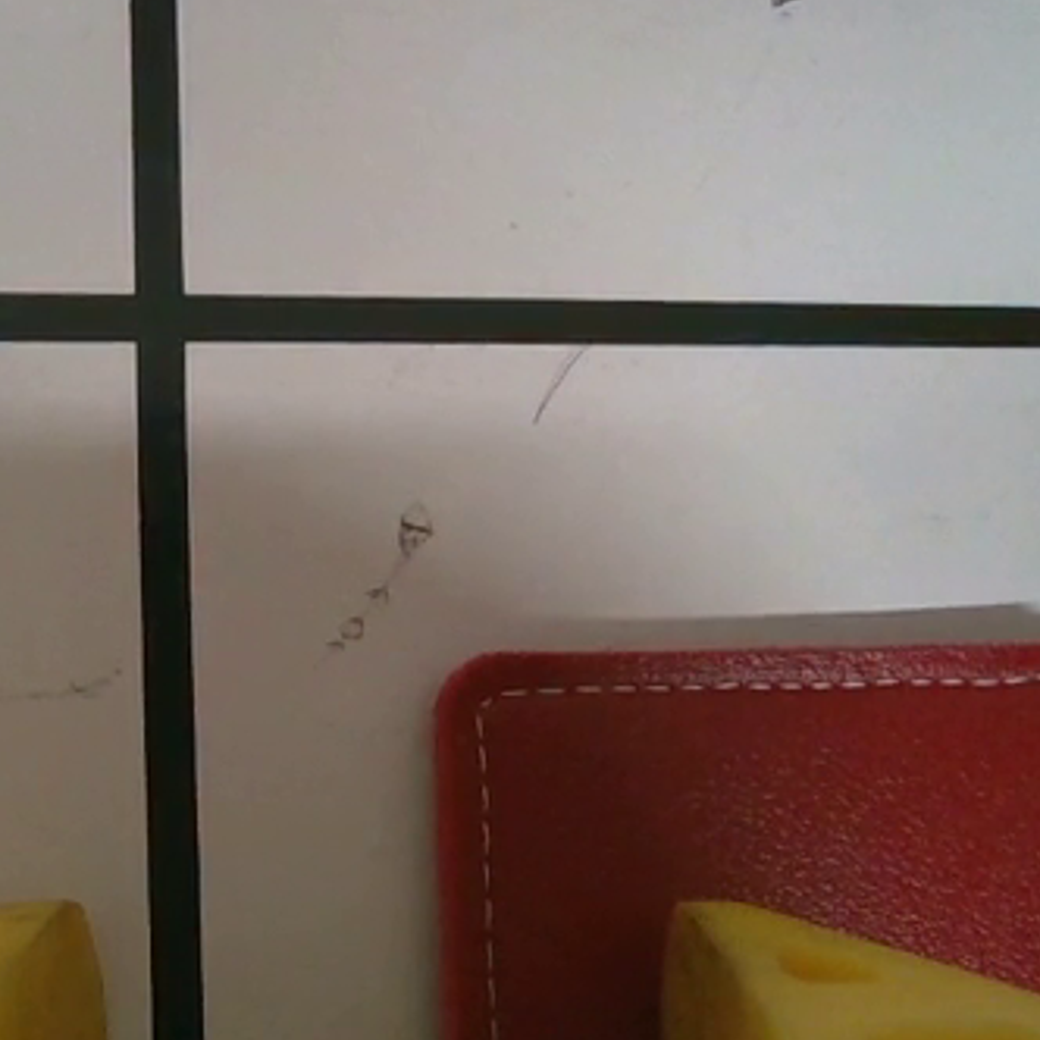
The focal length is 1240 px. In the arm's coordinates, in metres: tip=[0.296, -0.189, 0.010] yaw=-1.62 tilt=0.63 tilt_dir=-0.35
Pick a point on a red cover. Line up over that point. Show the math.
Red cover: pixel (916, 800)
Spot straight below the gripper: (364, 948)
Error right in the picture: about 0.046 m
Error up in the picture: about 0.011 m
Picture right, in the arm's axes = (cos(yaw), sin(yaw)) = (cos(-1.62), sin(-1.62)) = (-0.049, -0.999)
Picture up, in the arm's axes = (-sin(yaw), cos(yaw)) = (0.999, -0.049)
Move = error right * picture right + error up * picture up = 0.046 * (-0.049, -0.999) + 0.011 * (0.999, -0.049) = (0.009, -0.046) m
Goal = tip + move = (0.296, -0.189) + (0.009, -0.046) = (0.305, -0.235) m
Length of the move = sqrt(0.009^2 + (-0.046)^2) = 0.047 m
Lined up before moving (within 0.02 m)? 0.047 >= 0.02, so no
